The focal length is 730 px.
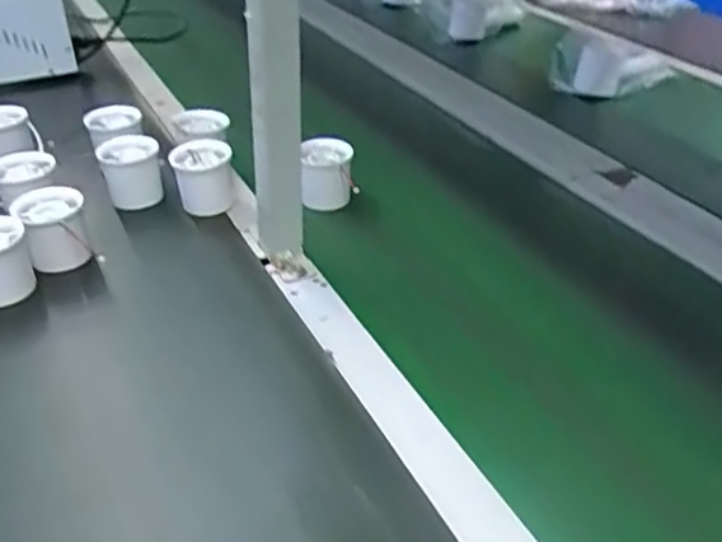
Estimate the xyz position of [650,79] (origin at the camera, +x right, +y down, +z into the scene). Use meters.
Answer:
(0.415, -0.274, 1.041)

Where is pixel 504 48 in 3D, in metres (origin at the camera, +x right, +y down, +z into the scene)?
(0.260, -0.403, 1.318)

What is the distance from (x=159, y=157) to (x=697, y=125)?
74.1 cm

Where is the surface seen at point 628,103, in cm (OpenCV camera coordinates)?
(38.1, -23.8, 103.5)

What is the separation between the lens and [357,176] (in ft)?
2.385

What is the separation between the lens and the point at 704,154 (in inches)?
40.06

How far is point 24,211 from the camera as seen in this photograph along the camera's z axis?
594mm

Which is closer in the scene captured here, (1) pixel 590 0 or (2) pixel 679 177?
(2) pixel 679 177

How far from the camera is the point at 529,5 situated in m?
1.337

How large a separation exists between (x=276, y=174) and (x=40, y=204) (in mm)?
197

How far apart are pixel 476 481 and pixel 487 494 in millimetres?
11

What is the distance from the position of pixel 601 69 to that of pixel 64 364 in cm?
80.9

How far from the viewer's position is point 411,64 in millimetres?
858

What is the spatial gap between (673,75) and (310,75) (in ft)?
2.227

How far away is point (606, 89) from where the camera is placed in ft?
3.356

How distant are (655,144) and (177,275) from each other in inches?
29.10

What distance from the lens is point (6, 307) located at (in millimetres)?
575

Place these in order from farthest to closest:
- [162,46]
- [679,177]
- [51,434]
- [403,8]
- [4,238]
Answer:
[403,8]
[162,46]
[679,177]
[4,238]
[51,434]

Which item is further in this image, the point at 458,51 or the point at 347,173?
the point at 458,51

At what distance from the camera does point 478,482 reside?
457 millimetres

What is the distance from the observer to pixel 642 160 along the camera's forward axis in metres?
1.047

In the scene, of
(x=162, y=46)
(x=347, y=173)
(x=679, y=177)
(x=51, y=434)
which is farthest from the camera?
(x=162, y=46)

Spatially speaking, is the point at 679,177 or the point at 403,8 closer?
the point at 679,177
